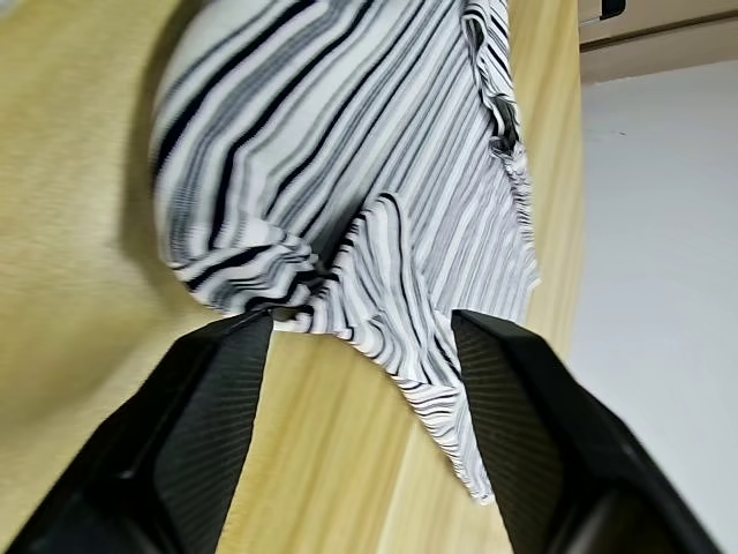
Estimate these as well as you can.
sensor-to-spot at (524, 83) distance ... 38.7cm
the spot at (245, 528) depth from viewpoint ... 13.6cm
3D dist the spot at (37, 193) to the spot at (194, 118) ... 4.4cm
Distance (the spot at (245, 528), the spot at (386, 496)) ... 10.6cm
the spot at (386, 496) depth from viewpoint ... 21.8cm
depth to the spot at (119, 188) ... 9.5cm
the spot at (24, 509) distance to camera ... 8.3cm
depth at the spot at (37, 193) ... 8.1cm
